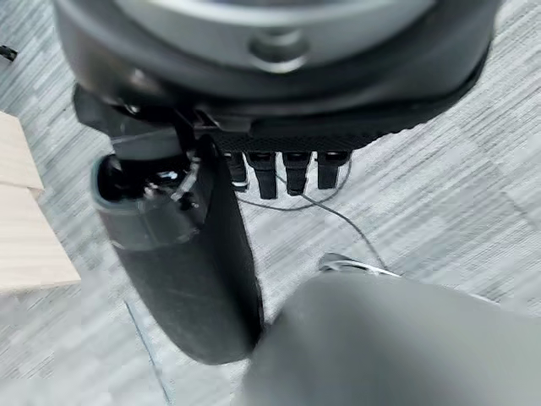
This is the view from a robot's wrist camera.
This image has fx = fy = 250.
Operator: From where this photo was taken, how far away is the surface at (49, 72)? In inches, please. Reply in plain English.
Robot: Relative to the camera, the surface at (49, 72) sits at a depth of 39.0 inches.
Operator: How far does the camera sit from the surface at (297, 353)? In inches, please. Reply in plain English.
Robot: The surface at (297, 353) lies at roughly 2.8 inches from the camera.
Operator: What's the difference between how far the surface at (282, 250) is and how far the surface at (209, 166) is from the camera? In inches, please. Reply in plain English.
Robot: The camera's distance to the surface at (282, 250) is greater than its distance to the surface at (209, 166) by 23.8 inches.
